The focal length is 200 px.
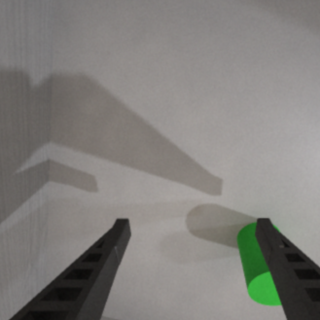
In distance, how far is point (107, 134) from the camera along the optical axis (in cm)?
10.4

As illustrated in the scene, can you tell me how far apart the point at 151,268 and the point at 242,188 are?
0.293ft

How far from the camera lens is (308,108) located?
7.9cm

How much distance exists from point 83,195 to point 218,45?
4.12 inches

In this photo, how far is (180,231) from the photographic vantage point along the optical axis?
0.122 m

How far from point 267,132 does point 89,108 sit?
8.4 centimetres

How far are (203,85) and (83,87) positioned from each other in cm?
5.4

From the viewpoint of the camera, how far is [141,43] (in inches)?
3.29

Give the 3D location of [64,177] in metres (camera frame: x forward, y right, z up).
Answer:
(0.119, -0.052, -0.010)

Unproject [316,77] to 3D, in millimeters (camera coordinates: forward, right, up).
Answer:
(74, 65, 35)

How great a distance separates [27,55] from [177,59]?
5.5cm

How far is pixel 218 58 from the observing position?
0.080 meters

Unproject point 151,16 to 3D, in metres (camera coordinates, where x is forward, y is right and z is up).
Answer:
(0.079, -0.003, 0.055)

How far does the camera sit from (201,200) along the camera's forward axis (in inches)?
4.33

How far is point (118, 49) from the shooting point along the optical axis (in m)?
0.086

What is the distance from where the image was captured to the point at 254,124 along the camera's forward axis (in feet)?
0.286

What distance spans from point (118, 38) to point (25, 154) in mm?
64

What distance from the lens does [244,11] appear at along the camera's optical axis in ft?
0.234
